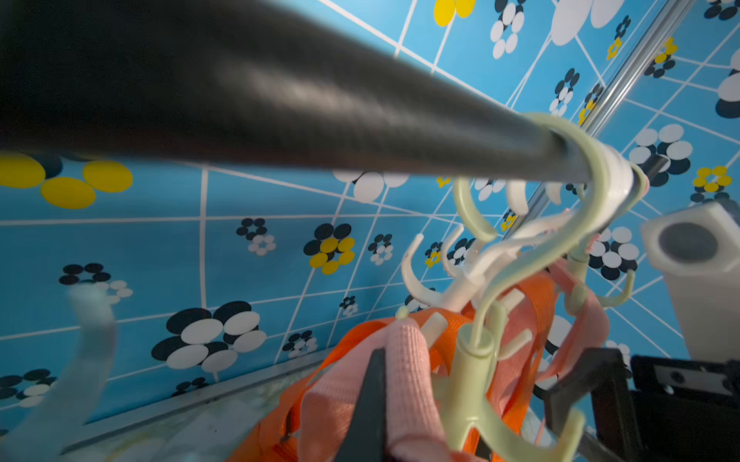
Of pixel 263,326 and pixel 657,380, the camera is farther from pixel 263,326.
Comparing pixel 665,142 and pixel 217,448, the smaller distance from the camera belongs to pixel 217,448.
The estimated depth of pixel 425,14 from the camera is 31 centimeters.
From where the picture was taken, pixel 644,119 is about 57 centimeters away.
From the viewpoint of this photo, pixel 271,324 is 49 centimeters away.
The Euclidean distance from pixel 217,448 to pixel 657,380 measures 56 centimeters.
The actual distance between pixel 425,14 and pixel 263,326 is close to 53 centimeters.
